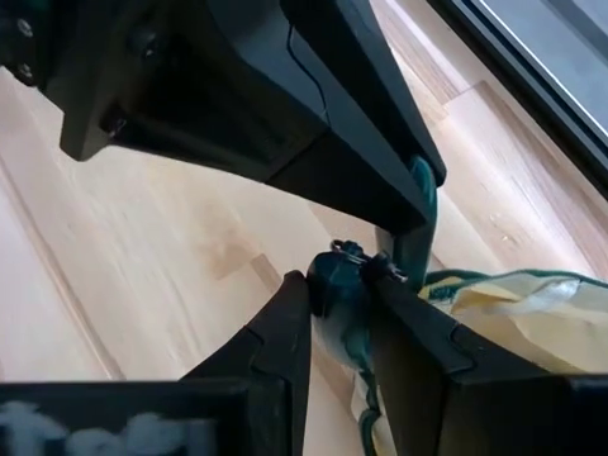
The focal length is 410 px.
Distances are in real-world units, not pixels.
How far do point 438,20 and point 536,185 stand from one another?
0.156 metres

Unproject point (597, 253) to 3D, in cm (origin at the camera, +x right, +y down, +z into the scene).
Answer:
(20.6, 1.8, 28.6)

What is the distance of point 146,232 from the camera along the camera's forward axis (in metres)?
0.283

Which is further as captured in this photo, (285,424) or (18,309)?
(18,309)

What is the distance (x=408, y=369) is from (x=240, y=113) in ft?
0.200

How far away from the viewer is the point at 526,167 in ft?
0.994

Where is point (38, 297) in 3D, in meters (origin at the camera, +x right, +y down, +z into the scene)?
(-0.174, 0.045, 0.270)

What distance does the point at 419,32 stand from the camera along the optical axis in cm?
33.4

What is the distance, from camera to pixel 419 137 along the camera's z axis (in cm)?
10.2

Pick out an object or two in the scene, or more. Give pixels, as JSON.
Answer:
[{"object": "small metal ring", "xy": [345, 247]}]

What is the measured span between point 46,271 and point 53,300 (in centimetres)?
2.1

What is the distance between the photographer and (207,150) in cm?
9.6

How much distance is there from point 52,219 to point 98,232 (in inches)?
1.33

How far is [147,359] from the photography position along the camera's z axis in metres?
0.261

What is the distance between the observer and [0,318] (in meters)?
0.266

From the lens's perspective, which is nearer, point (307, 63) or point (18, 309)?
point (307, 63)

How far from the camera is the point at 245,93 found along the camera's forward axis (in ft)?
0.264

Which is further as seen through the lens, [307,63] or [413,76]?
[413,76]
